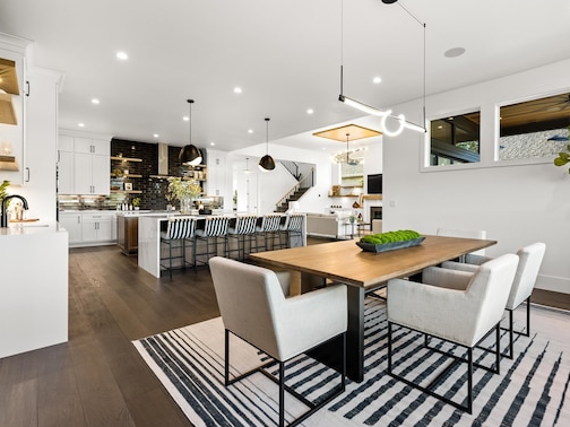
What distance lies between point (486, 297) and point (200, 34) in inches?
134

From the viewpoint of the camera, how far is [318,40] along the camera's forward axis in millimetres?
3171

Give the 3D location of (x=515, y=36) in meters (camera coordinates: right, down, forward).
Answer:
(2.39, -1.84, 2.93)

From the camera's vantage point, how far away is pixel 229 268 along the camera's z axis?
5.26 ft

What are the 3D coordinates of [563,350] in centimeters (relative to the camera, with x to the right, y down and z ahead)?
(208, 102, 211)

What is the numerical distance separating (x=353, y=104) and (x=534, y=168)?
281cm

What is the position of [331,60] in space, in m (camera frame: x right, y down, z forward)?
(0.58, -1.86, 3.62)

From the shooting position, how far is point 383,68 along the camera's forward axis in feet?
12.4

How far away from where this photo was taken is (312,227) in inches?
368

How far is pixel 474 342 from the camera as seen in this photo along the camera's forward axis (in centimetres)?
151

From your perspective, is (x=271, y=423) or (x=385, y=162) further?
(x=385, y=162)

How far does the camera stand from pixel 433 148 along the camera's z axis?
487 cm

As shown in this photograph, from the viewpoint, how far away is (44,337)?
2512 mm

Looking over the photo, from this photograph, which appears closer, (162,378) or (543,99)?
(162,378)

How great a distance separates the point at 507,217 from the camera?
3902 millimetres

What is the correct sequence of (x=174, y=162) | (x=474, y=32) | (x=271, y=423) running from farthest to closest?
(x=174, y=162)
(x=474, y=32)
(x=271, y=423)

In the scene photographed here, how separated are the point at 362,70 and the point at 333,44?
76cm

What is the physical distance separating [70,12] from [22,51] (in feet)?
3.23

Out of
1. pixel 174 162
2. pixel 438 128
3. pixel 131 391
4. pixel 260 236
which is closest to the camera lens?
pixel 131 391

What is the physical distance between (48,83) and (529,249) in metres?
5.47

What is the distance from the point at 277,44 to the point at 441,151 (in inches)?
128

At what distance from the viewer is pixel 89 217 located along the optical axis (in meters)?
7.76

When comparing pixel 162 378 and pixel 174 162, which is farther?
pixel 174 162
